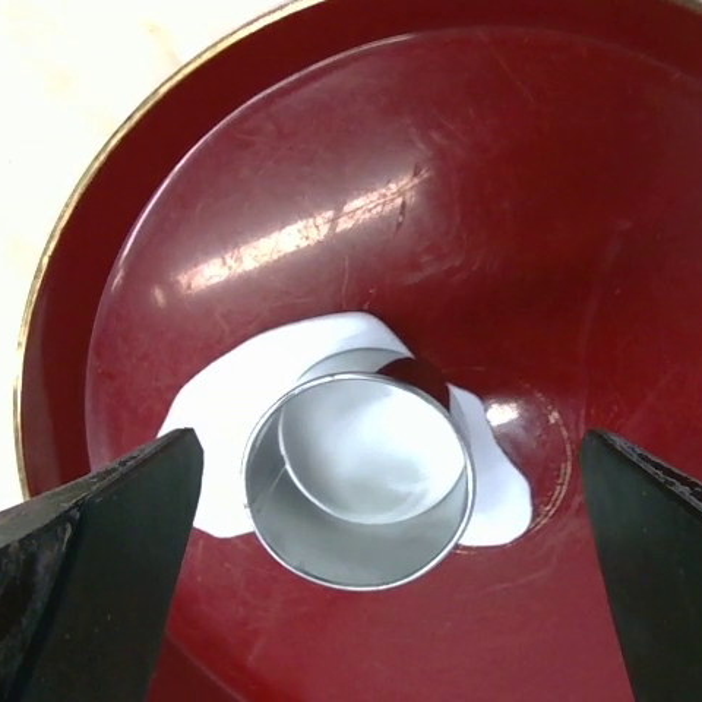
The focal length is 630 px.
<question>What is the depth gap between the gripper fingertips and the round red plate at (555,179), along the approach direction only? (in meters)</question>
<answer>0.091m</answer>
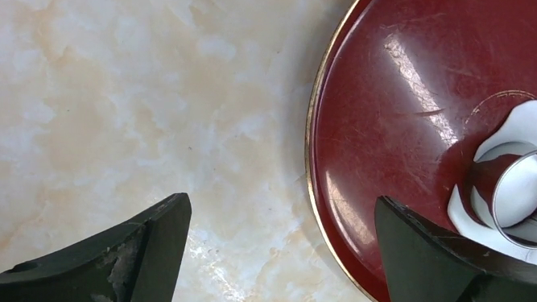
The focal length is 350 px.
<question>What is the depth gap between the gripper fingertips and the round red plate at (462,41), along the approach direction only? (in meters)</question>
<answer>0.133m</answer>
